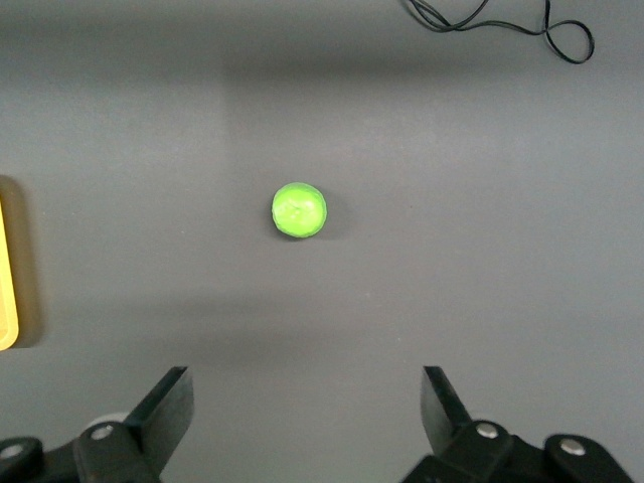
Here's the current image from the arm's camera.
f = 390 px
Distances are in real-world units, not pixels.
A straight line from point (499, 44) to point (119, 359) would be 72.5cm long.
Looking through the camera, point (324, 307) is about 58.8cm away.
The apple at (298, 209) appears at a camera distance of 49.8cm.
Point (42, 133) appears at a camera distance of 54.9cm.
The distance between the lens and point (119, 359) is 59.7cm.
The vector from point (42, 133) to the apple at (298, 209) has a length of 38.8cm.
